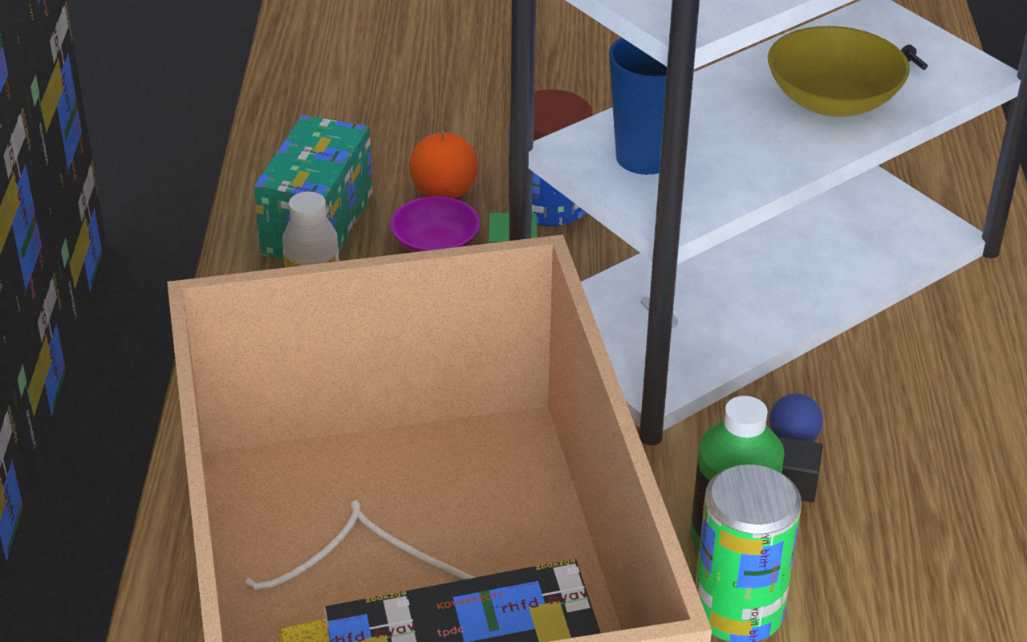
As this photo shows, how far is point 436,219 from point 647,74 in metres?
0.325

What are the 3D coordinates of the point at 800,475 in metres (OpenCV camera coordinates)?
(0.220, 0.119, 1.415)

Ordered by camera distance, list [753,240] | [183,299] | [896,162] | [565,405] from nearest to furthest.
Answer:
[183,299]
[565,405]
[753,240]
[896,162]

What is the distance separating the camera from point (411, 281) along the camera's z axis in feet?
4.582

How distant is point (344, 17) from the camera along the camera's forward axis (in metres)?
1.983

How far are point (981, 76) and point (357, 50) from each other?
67.7 cm

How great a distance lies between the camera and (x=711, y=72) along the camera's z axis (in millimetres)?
1558

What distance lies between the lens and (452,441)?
1476 mm

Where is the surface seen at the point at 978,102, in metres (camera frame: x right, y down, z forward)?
(0.386, -0.181, 1.529)

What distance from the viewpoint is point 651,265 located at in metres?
1.633

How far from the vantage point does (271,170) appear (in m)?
1.630

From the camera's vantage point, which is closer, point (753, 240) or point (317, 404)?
point (317, 404)

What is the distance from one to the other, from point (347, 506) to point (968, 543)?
47.4 centimetres

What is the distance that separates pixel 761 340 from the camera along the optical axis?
5.103 ft

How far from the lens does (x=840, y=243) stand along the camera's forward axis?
1660mm

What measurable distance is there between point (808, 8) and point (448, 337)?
37.3cm

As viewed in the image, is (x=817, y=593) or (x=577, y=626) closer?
(x=577, y=626)
